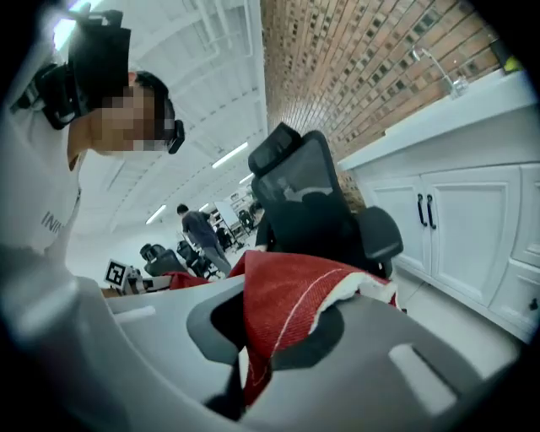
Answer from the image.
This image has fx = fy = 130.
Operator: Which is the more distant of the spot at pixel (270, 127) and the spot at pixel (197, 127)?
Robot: The spot at pixel (270, 127)
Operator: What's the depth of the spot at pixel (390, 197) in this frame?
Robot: 1.3 feet
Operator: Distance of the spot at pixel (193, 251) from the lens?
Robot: 7.2 feet
